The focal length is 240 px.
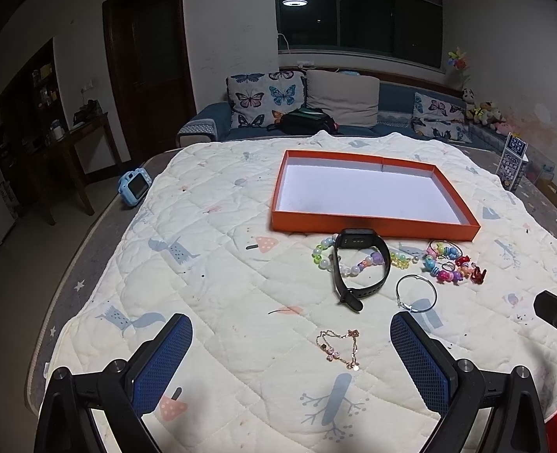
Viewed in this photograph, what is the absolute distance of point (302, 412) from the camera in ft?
0.47

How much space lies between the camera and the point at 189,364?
0.591 ft

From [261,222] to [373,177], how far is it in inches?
8.93

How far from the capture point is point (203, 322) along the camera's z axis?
215 mm

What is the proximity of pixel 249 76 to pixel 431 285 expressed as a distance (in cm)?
194.2

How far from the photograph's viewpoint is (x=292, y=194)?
366 millimetres

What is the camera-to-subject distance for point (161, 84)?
1812mm

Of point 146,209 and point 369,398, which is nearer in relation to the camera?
point 369,398

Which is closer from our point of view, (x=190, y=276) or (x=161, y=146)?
(x=190, y=276)

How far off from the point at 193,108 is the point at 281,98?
0.86 metres

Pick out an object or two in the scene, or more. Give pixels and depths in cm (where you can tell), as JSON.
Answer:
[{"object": "pastel bead bracelet", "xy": [329, 261]}, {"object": "thin silver hoop", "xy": [417, 293]}, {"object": "quilt", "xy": [212, 269], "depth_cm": 26.5}, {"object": "black smartwatch", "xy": [362, 269], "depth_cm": 25.1}, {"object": "orange tray", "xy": [368, 222], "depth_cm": 27.7}, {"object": "rose-gold chain bracelet", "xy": [340, 348]}]

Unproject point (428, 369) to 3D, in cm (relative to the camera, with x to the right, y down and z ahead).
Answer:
(5.4, 5.1, 6.3)

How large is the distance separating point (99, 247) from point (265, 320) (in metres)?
0.32

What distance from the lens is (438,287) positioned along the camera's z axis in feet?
0.72

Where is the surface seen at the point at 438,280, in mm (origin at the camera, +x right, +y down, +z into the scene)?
(184, 59, 227)

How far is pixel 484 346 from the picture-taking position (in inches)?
5.97

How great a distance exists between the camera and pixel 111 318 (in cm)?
21.1

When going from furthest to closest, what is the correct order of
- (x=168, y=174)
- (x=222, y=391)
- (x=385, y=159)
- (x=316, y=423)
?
(x=168, y=174) > (x=385, y=159) > (x=222, y=391) > (x=316, y=423)
